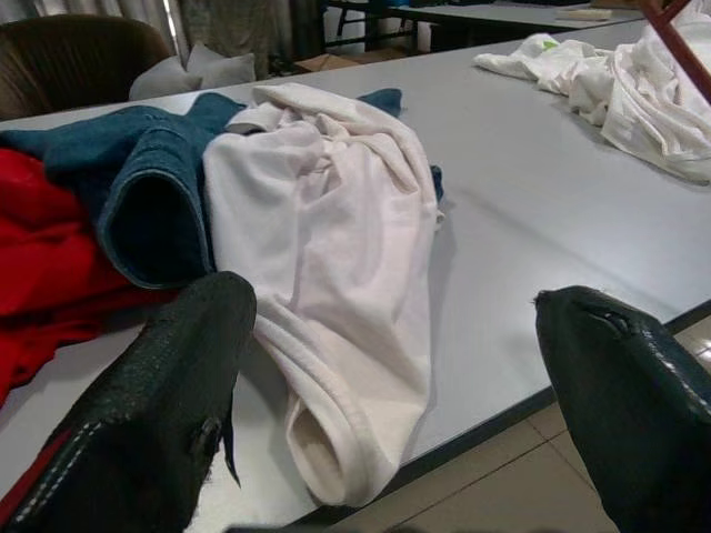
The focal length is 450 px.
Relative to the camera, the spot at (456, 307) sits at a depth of 25.5 centimetres.
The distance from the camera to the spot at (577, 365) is 8.1 centimetres.
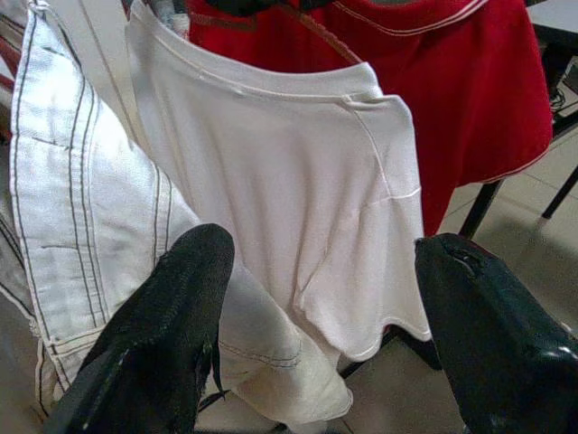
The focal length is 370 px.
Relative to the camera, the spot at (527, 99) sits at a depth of 37.8 centimetres.
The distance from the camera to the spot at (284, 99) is 30.7 centimetres.
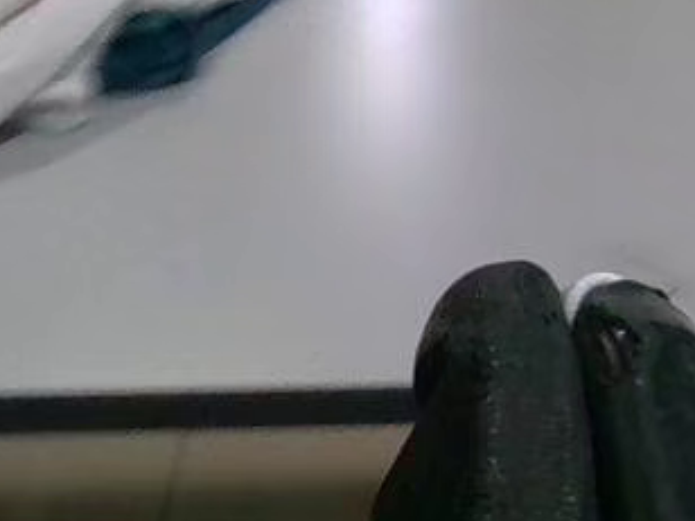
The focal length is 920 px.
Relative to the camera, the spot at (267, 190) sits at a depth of 34.8 centimetres.
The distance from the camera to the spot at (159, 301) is 30.0 centimetres.
